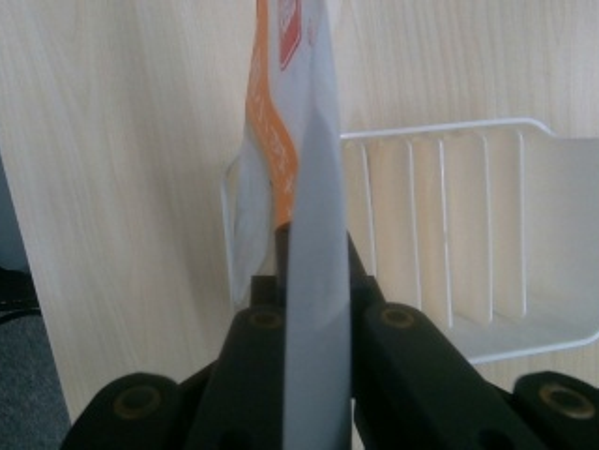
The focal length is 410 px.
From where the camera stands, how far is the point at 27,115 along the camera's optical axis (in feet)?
0.872

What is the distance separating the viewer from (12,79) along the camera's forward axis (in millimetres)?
262

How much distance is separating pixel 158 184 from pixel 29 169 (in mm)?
89

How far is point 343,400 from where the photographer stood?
0.071m

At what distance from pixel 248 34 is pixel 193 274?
17.8 centimetres

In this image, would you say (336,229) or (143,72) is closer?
(336,229)

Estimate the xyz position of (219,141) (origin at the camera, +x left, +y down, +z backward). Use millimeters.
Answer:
(58, -61, -293)

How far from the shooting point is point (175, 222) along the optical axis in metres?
0.293

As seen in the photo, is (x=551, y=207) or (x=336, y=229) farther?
(x=551, y=207)

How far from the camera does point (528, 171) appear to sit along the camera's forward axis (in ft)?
0.921

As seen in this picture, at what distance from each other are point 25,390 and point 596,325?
3.537 ft

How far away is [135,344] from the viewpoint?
29.8 centimetres

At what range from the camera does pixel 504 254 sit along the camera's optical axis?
281 millimetres

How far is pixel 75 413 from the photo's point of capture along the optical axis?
29.5cm

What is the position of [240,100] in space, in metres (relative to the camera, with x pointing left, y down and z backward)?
(0.043, -0.090, -0.291)

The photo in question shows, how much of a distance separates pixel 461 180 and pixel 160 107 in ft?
0.691

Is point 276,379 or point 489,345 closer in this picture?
point 276,379

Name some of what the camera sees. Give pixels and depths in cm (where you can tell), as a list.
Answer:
- pouch (300, 141)
- bin (566, 310): 27.9 cm
